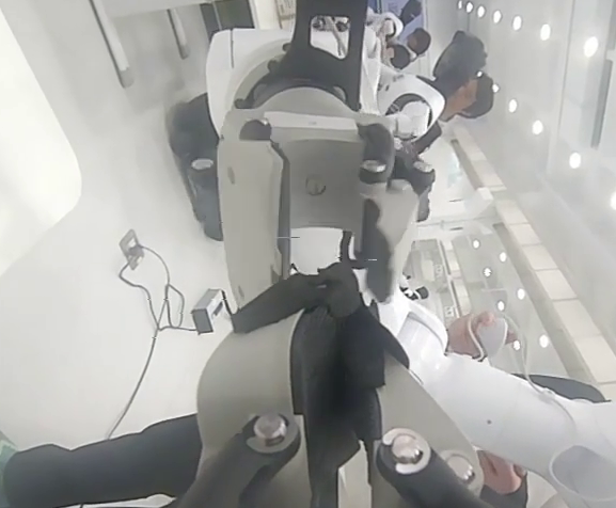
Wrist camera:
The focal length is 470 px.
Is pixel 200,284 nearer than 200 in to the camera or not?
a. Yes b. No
a.
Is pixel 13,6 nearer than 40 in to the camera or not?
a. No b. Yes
a.
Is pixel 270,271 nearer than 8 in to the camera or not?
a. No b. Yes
b.
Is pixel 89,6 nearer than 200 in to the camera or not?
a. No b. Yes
b.
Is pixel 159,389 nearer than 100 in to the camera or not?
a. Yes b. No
a.
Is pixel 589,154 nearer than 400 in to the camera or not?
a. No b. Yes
b.
